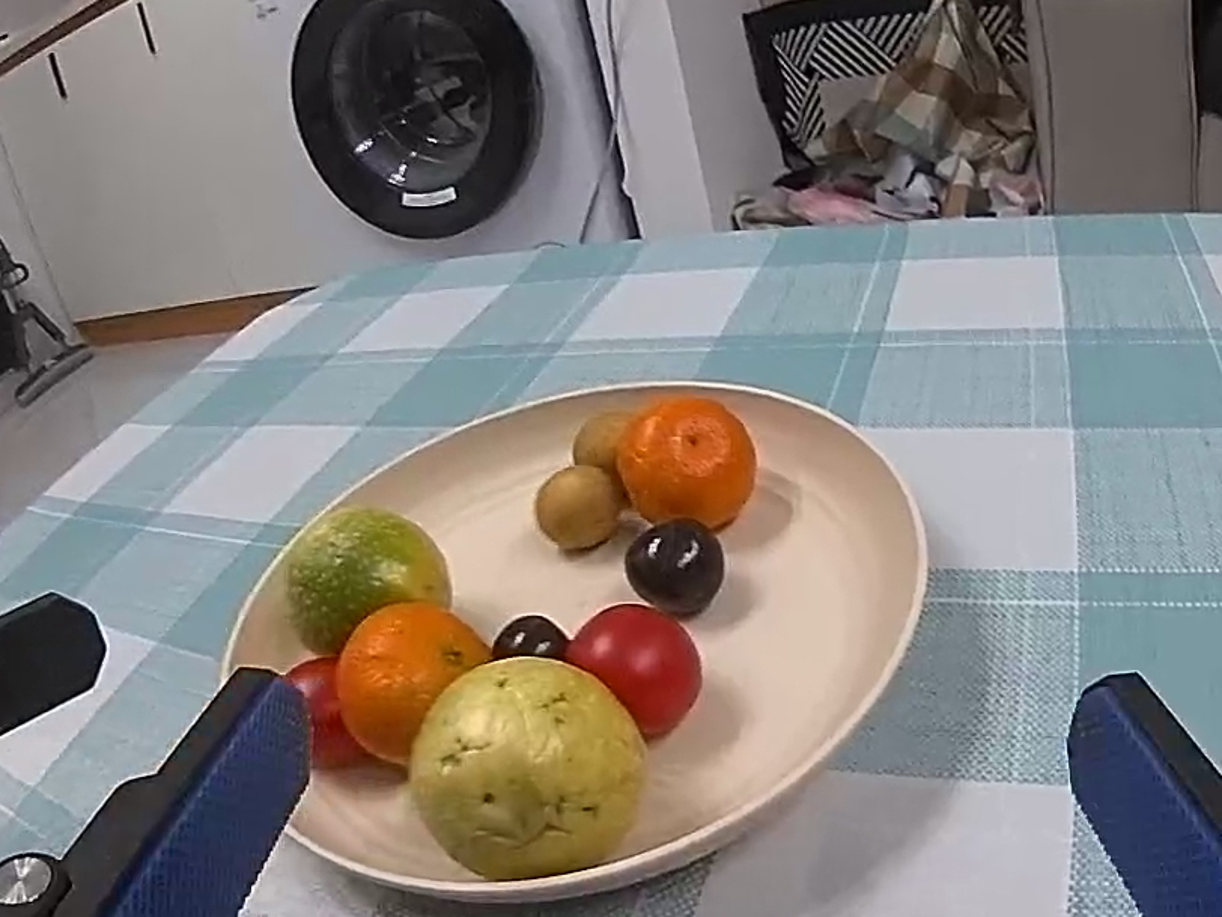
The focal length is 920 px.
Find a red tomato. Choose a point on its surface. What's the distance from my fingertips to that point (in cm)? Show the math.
Where the fingertips would meet: at (697, 683), depth ≈ 12.9 cm
Red tomato: at (626, 648), depth ≈ 20.8 cm
Ahead = object depth - fingertip depth = 20.8 - 12.9 = 7.9 cm
Right of the fingertips ≈ -1.6 cm
Down from the fingertips ≈ 1.4 cm
Distance = √(ahead² + right² + down²) = √(7.9² + (-1.6)² + 1.4²) = 8.2 cm
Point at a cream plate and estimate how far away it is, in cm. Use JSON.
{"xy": [801, 640], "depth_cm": 23.6}
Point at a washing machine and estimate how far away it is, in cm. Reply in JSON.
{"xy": [434, 172], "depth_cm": 148.3}
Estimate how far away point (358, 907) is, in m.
0.189
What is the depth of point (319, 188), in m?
1.643
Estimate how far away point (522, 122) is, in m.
1.354
